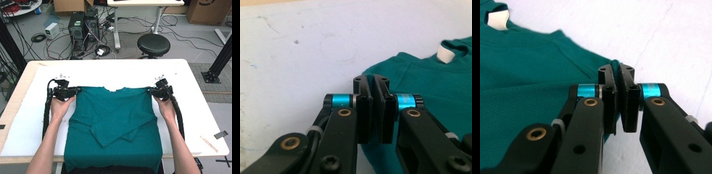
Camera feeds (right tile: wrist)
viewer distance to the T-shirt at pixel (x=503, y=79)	16.8 centimetres
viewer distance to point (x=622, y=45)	18.4 centimetres
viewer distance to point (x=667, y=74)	15.9 centimetres
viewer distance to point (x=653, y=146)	6.9 centimetres
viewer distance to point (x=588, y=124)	6.1 centimetres
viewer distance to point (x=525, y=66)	17.3 centimetres
